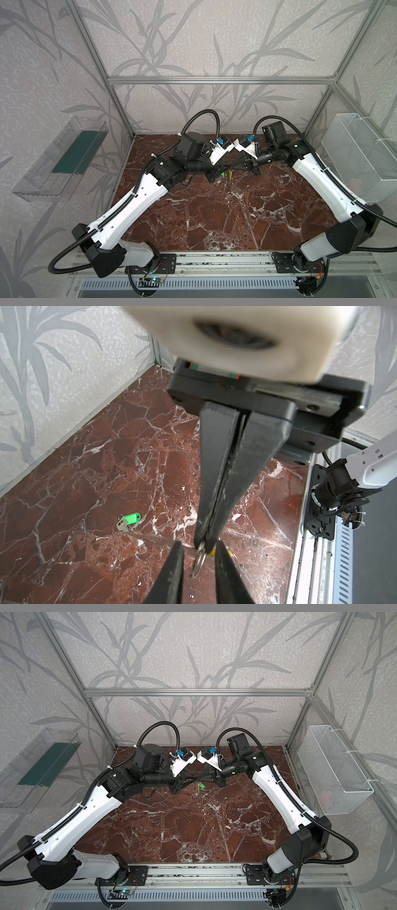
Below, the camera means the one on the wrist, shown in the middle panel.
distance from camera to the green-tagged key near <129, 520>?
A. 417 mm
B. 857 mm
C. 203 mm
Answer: A
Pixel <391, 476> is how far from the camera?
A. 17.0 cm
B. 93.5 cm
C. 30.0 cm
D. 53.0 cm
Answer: C
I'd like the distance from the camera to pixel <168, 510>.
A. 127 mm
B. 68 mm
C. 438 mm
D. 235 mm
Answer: C
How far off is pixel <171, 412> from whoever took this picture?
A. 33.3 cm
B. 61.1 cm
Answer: B
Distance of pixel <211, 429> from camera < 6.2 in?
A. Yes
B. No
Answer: A
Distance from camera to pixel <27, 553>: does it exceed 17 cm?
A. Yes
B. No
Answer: A
